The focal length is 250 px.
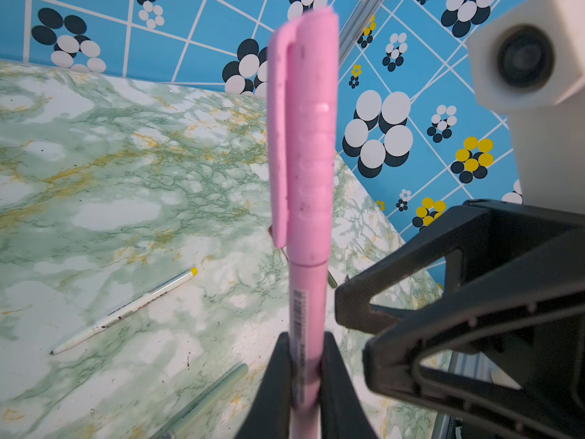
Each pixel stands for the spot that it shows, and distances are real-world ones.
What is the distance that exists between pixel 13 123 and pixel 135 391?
30.9cm

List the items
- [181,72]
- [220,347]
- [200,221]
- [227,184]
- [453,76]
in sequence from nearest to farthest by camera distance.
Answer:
[220,347] < [200,221] < [227,184] < [181,72] < [453,76]

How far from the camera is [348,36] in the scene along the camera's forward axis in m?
0.682

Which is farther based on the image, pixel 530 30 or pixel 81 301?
pixel 81 301

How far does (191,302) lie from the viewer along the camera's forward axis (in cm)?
28.9

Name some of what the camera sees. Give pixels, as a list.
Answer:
- pink cap (303,133)

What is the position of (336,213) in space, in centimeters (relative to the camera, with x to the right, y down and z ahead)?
(9.9, -1.5, 54.4)

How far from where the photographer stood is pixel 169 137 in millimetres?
399

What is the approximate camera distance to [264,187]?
0.460m

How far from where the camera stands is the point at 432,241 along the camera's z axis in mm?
105

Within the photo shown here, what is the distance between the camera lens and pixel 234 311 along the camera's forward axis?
1.016 feet

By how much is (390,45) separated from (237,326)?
28.50 inches

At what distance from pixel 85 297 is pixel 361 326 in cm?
26.6

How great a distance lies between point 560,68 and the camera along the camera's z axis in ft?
0.235

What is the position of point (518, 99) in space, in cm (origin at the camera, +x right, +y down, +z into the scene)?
(8.1, -4.0, 8.3)

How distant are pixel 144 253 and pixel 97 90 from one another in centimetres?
26.4

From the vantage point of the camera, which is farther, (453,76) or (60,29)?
(453,76)

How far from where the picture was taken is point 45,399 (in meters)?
0.201
